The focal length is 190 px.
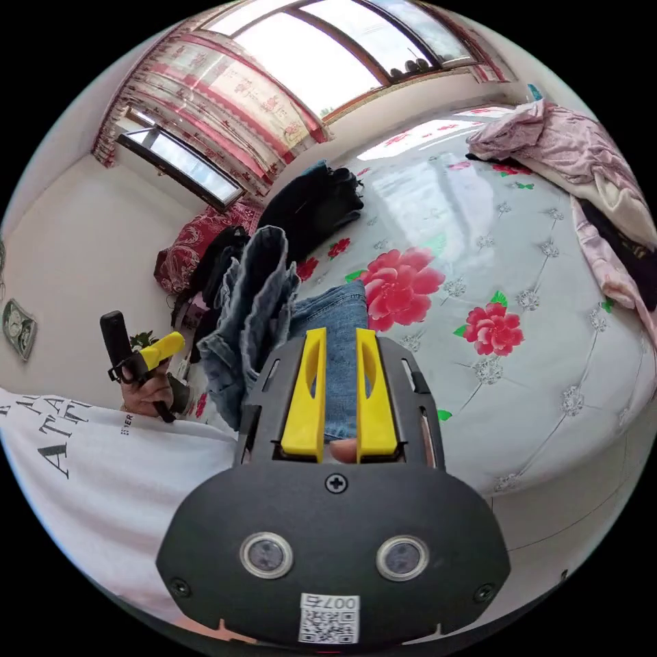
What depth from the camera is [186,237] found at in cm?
121.5

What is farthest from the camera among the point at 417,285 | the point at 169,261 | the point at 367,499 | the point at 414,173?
the point at 169,261

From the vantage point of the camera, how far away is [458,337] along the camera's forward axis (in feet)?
0.827

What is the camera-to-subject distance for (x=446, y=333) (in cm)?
26.8

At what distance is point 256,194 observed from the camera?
1615 mm

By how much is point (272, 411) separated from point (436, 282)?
35.7 cm

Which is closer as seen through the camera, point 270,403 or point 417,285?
point 270,403

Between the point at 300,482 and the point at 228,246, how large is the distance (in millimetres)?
964

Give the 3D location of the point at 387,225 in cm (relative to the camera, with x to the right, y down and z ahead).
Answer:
(17.4, -32.1, 49.8)

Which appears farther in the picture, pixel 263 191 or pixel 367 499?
pixel 263 191

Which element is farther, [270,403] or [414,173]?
[414,173]

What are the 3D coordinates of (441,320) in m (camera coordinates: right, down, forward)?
(0.185, -0.022, 0.282)

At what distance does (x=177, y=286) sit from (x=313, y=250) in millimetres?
1353

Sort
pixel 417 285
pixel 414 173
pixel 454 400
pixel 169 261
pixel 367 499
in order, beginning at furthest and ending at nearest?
pixel 169 261, pixel 414 173, pixel 417 285, pixel 454 400, pixel 367 499

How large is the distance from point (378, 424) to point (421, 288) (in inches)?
13.17

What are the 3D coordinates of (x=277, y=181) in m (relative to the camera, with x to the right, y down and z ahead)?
(-0.523, -1.546, 1.541)

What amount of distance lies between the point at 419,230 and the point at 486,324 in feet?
0.989

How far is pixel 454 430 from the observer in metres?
0.198

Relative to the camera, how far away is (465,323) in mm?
254

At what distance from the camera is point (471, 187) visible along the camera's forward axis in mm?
347

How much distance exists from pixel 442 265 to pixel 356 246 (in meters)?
0.291

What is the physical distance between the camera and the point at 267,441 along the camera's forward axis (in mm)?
60

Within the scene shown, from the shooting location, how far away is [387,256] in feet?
1.429
